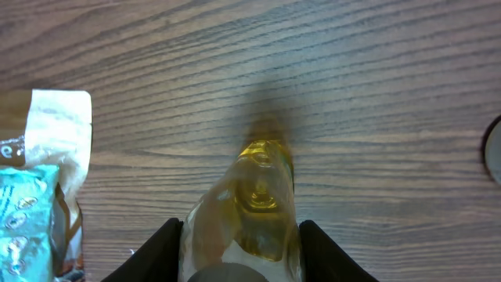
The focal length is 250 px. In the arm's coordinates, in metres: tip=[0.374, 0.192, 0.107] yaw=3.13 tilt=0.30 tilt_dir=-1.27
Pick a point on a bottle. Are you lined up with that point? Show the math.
Bottle: pixel (240, 242)
Where the gripper would land: (247, 233)
Gap right in the image ≈ 0.001 m
Gap up in the image ≈ 0.010 m (as if seen from straight overhead; perspective puts the point's pixel below the landing spot)
Image right, in the arm's axes = (cos(yaw), sin(yaw)) = (cos(3.13), sin(3.13)) = (-1.000, 0.012)
Image up, in the arm's axes = (-sin(yaw), cos(yaw)) = (-0.012, -1.000)
Move = gap right · image right + gap up · image up = 0.001 · (-1.000, 0.012) + 0.010 · (-0.012, -1.000) = (-0.001, -0.010) m
Goal = tip + move = (0.374, 0.192) + (-0.001, -0.010) = (0.373, 0.182) m
Distance to move = √((-0.001)² + (-0.010)²) = 0.010 m
Lined up (within 0.02 m)? 0.010 < 0.02, so yes
